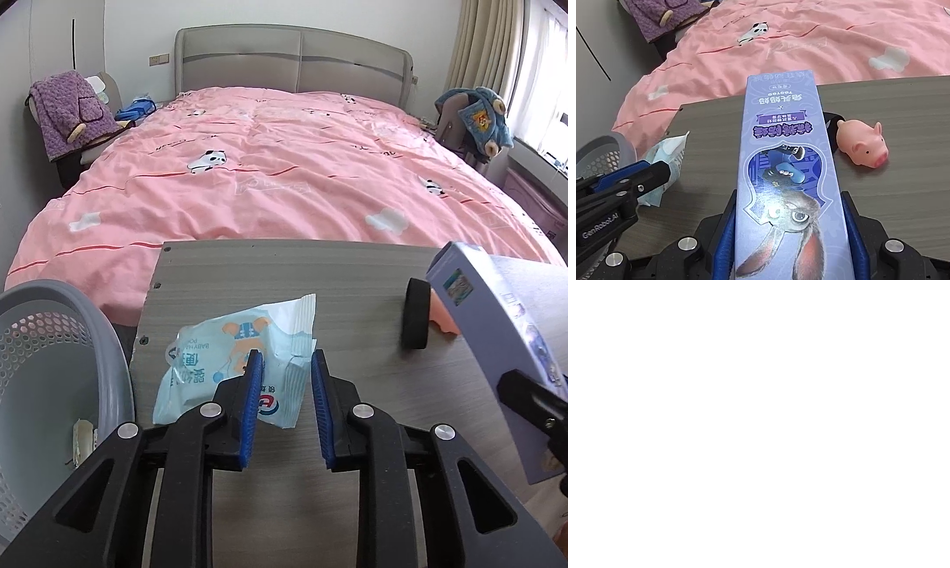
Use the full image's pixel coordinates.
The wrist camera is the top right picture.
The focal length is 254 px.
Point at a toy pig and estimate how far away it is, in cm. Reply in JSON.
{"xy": [861, 146], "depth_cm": 19.8}
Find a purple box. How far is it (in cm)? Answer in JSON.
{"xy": [791, 187], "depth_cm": 10.3}
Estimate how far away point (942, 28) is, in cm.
42.8
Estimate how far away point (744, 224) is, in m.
0.092
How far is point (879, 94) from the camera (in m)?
0.266
